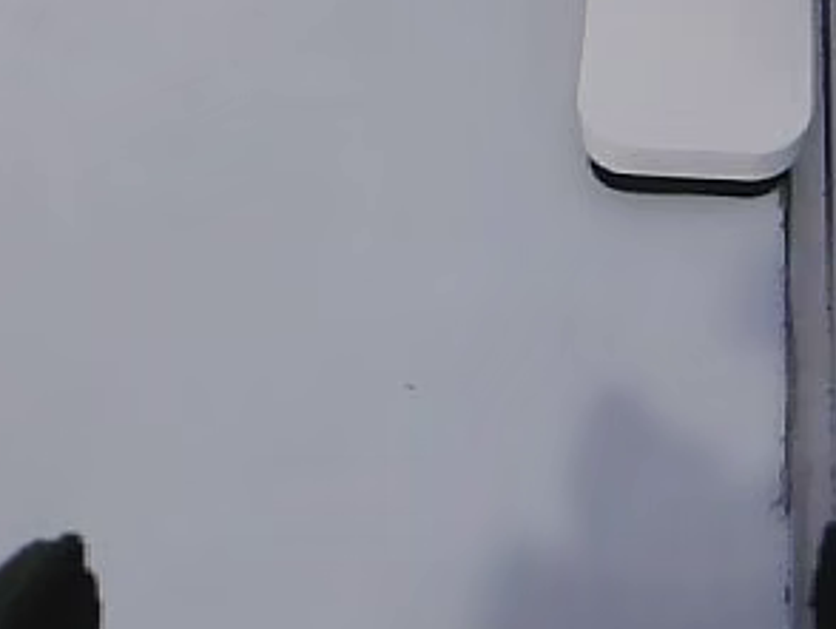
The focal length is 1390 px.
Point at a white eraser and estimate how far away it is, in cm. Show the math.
Location: (698, 44)
Edge pixels: (587, 12), (811, 12)
Apparent size = 811 - 587 = 224 px
True size ≈ 6.3 cm
Depth = focal length × true size / apparent size = 1390 × 6.3 / 224 = 39.1 cm
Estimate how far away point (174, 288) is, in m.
0.381
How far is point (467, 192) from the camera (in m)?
0.394
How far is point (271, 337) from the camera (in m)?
0.369
